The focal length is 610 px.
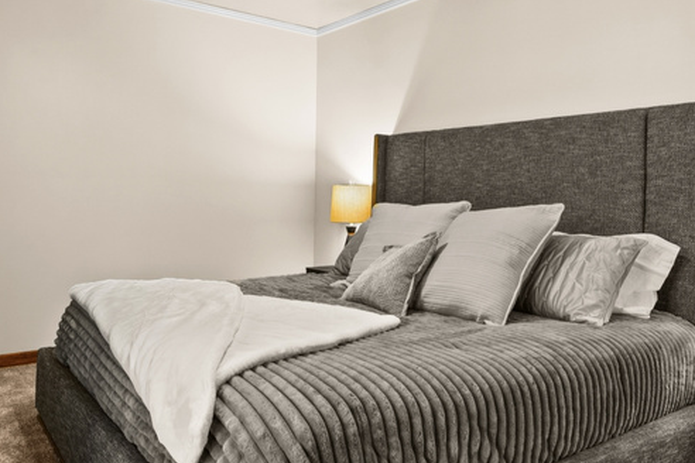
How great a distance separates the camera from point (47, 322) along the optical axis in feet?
12.5

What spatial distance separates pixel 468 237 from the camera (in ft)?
8.57

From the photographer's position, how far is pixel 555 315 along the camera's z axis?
2.46 metres

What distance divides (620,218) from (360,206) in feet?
5.85

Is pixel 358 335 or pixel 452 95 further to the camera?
pixel 452 95

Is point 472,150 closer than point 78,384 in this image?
No

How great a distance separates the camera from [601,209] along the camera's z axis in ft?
9.43

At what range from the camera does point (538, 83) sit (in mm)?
3318

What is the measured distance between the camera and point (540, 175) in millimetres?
3129

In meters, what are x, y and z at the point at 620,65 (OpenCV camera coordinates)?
(1.33, -0.82, 2.97)

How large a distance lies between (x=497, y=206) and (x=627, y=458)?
163 centimetres

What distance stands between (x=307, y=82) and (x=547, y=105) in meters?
2.24

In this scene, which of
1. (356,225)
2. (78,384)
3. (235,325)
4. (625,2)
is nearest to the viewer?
(235,325)

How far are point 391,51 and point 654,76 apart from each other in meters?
1.89

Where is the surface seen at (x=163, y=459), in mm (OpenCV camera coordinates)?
(-457, 555, 1523)

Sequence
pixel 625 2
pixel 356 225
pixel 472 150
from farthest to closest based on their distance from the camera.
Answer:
1. pixel 356 225
2. pixel 472 150
3. pixel 625 2

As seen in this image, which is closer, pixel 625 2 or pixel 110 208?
pixel 625 2

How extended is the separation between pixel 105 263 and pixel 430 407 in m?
3.13

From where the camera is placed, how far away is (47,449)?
8.36ft

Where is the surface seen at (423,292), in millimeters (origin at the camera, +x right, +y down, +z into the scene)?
(306, 242, 2535)

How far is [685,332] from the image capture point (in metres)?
2.38

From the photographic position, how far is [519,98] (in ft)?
11.2

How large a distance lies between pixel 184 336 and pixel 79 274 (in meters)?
2.58
